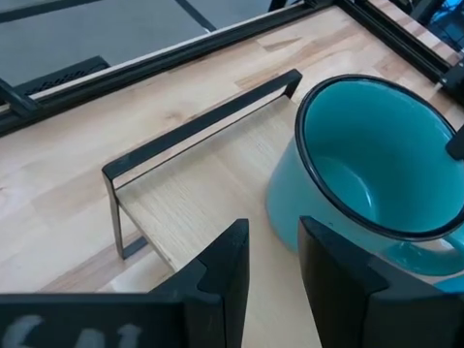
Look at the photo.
- Cropping away the half of the image with the handle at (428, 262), which half would be kept, left or right?
- left
- From the camera's view, which side of the gripper is the handle on, left or right?
- right
- Pushing the teal mug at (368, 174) from its left side in the image, would it travel toward the middle or the edge of the photo?
- the edge
- From the middle of the image, which direction, right or left, should a sideways sweep go so that it meets the teal mug on its way to the border?
- right
- Sweeping upward from the bottom border of the picture, would the teal mug be reached after the handle?
- yes
